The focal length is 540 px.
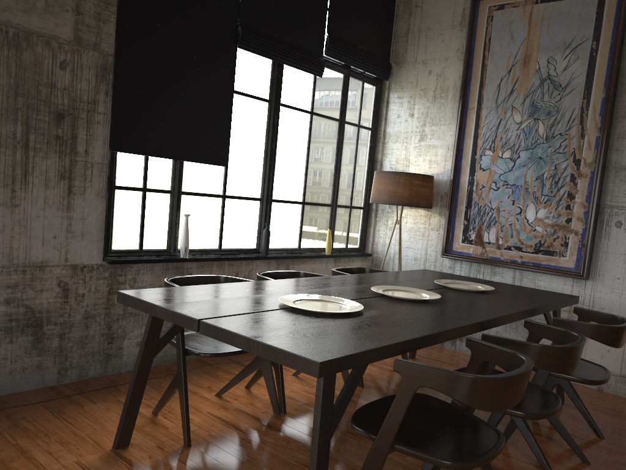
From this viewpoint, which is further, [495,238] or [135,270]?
[495,238]

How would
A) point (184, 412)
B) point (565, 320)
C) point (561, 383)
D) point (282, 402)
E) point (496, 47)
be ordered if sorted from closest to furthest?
point (184, 412) < point (565, 320) < point (282, 402) < point (561, 383) < point (496, 47)

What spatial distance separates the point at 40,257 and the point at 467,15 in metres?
5.35

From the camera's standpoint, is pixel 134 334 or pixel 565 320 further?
pixel 134 334

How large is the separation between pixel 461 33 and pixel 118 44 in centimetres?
407

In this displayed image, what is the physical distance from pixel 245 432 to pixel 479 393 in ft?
6.59

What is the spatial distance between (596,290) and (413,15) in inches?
157

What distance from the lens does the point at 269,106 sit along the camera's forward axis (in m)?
5.73

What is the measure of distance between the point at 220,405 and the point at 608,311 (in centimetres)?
395

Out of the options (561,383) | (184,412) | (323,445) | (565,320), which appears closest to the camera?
(323,445)

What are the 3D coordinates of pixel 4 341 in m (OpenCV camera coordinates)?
(-2.26, 0.65, 3.97)

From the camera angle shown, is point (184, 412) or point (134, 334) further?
point (134, 334)

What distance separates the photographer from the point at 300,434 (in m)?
3.83

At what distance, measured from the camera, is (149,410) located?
398 cm

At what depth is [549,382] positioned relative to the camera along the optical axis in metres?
4.59

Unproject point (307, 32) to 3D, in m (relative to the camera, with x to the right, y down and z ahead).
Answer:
(-0.06, -2.39, 5.88)

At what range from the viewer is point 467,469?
2.38m

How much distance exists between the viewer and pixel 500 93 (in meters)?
6.11

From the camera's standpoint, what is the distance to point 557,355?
2957 mm

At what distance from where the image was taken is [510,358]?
2.75 metres

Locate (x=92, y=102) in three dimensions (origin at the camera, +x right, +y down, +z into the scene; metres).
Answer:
(-1.71, -1.17, 4.21)

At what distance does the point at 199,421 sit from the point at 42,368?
1.36m

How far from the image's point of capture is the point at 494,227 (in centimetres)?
617
